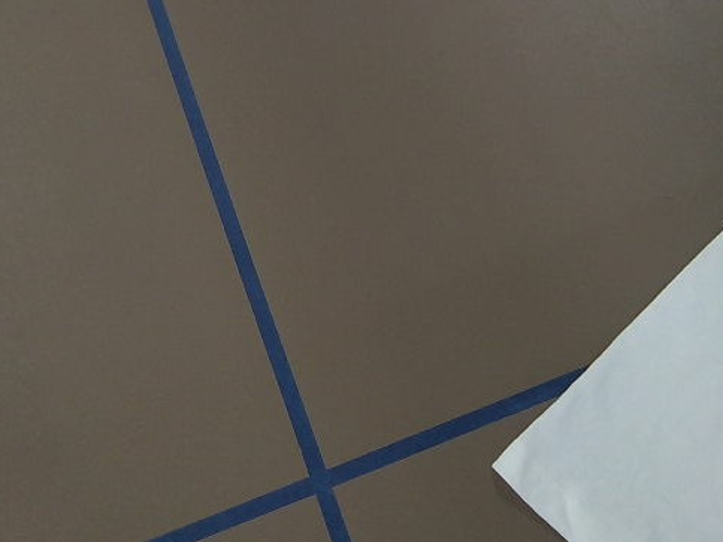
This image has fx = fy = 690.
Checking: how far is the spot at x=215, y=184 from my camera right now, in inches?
Approximately 17.2 inches.
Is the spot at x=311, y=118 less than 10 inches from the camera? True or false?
False.
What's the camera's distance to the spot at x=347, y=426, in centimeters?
39.8 centimeters from the camera.
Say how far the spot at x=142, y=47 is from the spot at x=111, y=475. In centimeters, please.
About 27.0 centimeters, straight-line.
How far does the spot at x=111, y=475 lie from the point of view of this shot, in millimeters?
The depth is 399 millimeters.
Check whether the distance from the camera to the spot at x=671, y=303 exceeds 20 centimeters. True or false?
True.
